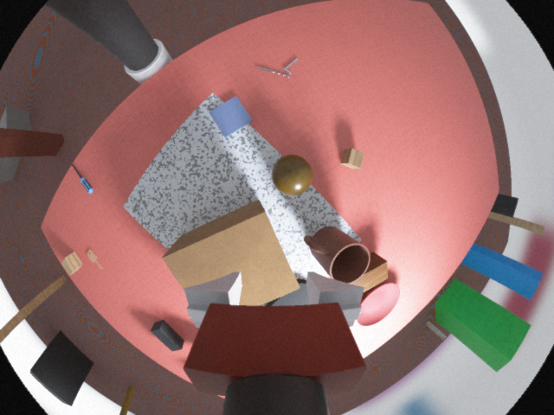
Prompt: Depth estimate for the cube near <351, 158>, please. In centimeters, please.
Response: 31.9cm.

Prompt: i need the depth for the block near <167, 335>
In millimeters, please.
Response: About 324mm.

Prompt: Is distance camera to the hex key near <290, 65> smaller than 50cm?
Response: Yep.

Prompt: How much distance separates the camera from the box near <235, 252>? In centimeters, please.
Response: The box near <235, 252> sits about 24.4cm away.

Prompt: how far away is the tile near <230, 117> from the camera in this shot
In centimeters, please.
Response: The depth is 29.2cm.

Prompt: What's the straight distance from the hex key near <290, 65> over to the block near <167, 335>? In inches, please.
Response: Just about 24.8in.

